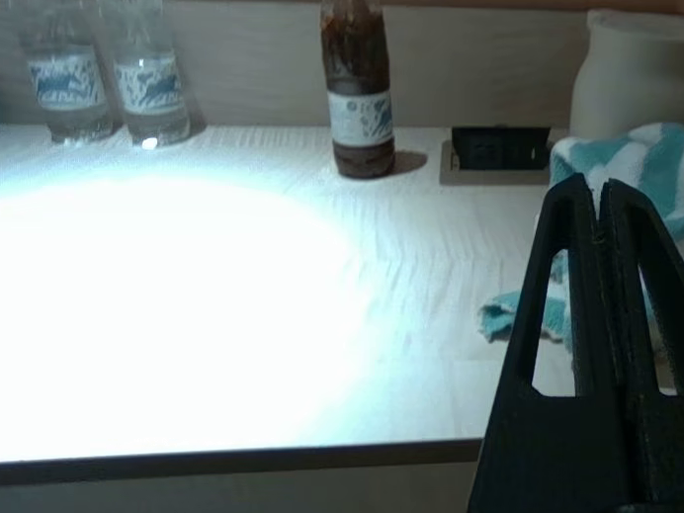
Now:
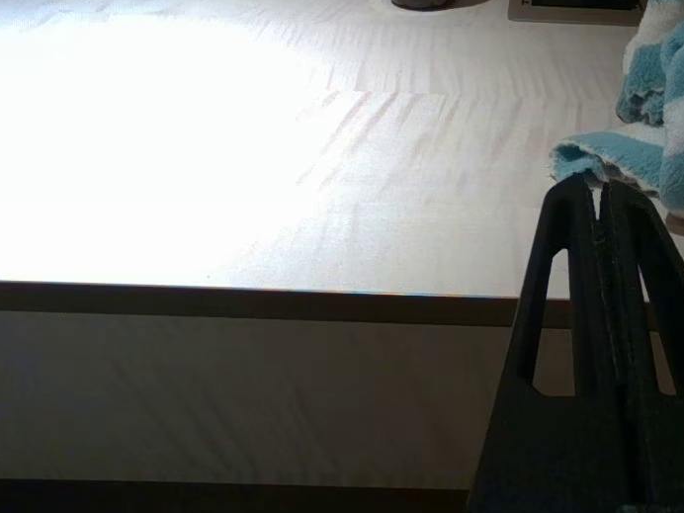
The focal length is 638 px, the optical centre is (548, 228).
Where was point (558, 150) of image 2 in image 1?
[485, 309]
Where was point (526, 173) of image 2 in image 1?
[459, 329]
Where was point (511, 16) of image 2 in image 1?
[442, 181]
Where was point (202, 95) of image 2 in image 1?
[179, 273]
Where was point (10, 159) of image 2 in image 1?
[15, 346]
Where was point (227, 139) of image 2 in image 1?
[206, 315]
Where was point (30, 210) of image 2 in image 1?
[39, 392]
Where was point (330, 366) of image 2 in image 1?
[302, 507]
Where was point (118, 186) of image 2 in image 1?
[115, 365]
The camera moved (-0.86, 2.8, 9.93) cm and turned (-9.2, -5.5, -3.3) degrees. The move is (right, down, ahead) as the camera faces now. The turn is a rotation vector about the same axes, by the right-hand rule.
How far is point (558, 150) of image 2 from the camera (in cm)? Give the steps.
Match in image 1: (485, 309)
Lens distortion: small
Without the rotation = (485, 309) rotated by (9.2, 5.5, 3.3) degrees = (545, 204)
Parallax in y = 204 - 150 = 54 px
Pixels from centre = 204 - 228 = -24 px
Depth = (focal length * move down - pixels from centre * move ahead) / parallax = (638 * 2.8 - (-24) * 9.93) / 54 = (1786.4 - (-238.32)) / 54 = 2024.72 / 54 = 37.5 cm
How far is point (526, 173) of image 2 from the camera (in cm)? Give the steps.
Match in image 1: (459, 329)
Lens distortion: small
Without the rotation = (459, 329) rotated by (9.2, 5.5, 3.3) degrees = (519, 222)
Parallax in y = 222 - 173 = 49 px
Pixels from centre = 222 - 228 = -6 px
Depth = (focal length * move down - pixels from centre * move ahead) / parallax = (638 * 2.8 - (-6) * 9.93) / 49 = (1786.4 - (-59.58)) / 49 = 1845.98 / 49 = 37.7 cm
